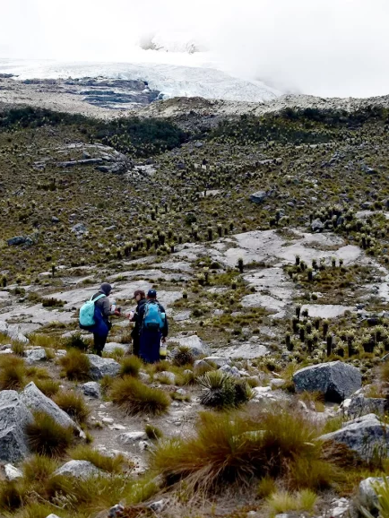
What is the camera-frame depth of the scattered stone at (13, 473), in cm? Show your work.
Edges: (4, 472), (21, 472)
True size across the line of sight ~ 22.6 cm
Apparent size = 21 - 4 = 17 px
Focal length ~ 520 px
Distance from the camera = focal length * true size / apparent size = 520 * 22.6 / 17 = 691.3 cm
